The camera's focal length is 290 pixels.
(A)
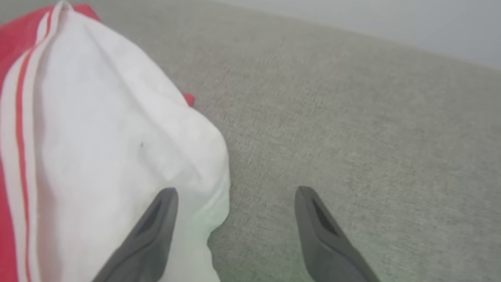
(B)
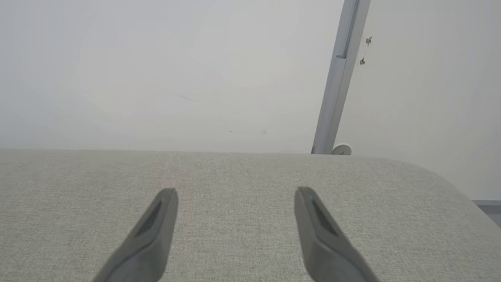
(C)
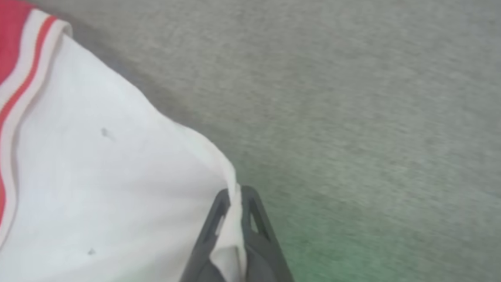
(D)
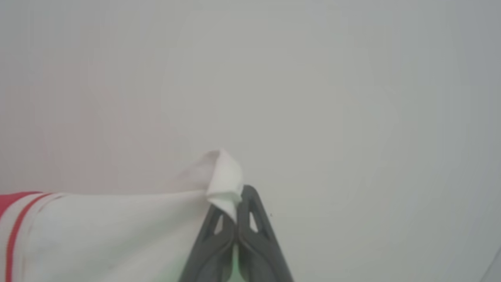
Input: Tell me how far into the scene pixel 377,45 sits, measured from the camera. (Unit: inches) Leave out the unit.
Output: 13.9
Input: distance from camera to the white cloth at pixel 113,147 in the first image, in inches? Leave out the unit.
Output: 4.4
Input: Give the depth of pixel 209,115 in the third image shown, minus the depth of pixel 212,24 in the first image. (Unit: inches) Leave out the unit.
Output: -5.8
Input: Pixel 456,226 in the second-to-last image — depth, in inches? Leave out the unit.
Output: 4.6
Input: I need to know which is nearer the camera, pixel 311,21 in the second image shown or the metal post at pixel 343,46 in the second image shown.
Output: pixel 311,21 in the second image shown
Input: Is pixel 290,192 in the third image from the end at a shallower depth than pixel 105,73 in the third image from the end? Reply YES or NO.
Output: YES.
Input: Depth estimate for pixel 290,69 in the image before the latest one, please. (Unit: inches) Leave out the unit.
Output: 5.1
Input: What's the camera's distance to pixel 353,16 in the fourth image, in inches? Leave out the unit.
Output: 13.9
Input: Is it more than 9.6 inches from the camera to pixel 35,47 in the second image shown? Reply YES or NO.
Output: YES.
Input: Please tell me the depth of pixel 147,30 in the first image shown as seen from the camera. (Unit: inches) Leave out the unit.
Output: 10.2
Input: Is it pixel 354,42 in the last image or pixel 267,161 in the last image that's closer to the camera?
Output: pixel 354,42 in the last image
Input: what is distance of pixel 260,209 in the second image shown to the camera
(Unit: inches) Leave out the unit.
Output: 11.7
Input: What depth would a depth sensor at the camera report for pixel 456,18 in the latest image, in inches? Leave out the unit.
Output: 13.6
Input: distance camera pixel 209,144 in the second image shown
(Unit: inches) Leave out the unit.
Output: 22.5
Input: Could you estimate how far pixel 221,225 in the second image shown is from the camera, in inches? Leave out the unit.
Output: 10.6
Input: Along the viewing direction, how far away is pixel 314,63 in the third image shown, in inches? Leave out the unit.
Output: 5.2
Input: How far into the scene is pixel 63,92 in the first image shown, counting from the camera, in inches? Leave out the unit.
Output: 4.6
